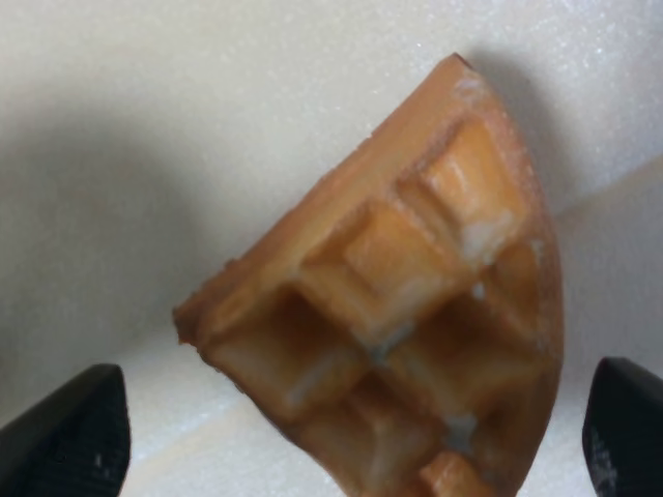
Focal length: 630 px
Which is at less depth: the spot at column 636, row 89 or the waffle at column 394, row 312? waffle at column 394, row 312
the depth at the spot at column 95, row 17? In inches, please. 5.6
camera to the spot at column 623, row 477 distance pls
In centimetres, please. 9.8
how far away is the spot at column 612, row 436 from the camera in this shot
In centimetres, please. 10.2
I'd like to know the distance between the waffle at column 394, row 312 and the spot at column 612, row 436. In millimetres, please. 44
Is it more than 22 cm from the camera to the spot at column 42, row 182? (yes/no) no
